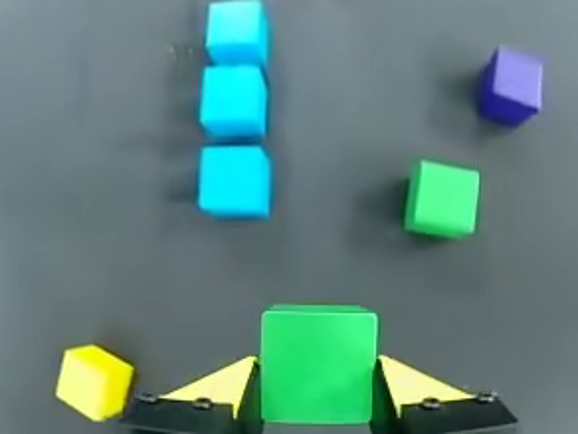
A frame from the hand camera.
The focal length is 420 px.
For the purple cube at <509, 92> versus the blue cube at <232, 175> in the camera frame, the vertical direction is up.
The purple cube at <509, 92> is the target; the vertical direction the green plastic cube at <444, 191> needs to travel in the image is up.
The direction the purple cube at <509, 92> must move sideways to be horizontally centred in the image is left.
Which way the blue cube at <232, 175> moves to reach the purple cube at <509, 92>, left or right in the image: right.
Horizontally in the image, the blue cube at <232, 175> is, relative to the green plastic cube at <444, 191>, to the left.
